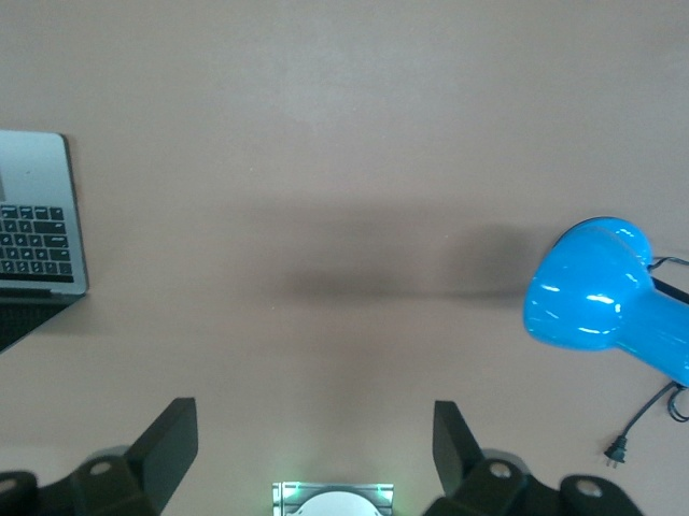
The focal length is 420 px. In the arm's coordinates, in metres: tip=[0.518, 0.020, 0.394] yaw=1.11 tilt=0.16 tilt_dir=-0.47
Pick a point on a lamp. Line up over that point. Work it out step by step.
Lamp: pixel (594, 298)
Going straight down, the gripper lands at: (335, 223)
Gap right in the image ≈ 0.206 m
Gap up in the image ≈ -0.017 m
Image right, in the arm's axes = (cos(yaw), sin(yaw)) = (cos(1.11), sin(1.11)) = (0.445, 0.896)
Image up, in the arm's axes = (-sin(yaw), cos(yaw)) = (-0.896, 0.445)
Move = gap right · image right + gap up · image up = 0.206 · (0.445, 0.896) + (-0.017) · (-0.896, 0.445) = (0.107, 0.177) m
New position = tip + move = (0.518, 0.020) + (0.107, 0.177) = (0.625, 0.197) m
Length of the move = √(0.107² + 0.177²) = 0.207 m
Lined up before the move (within 0.02 m)? 0.207 ≥ 0.02, so no
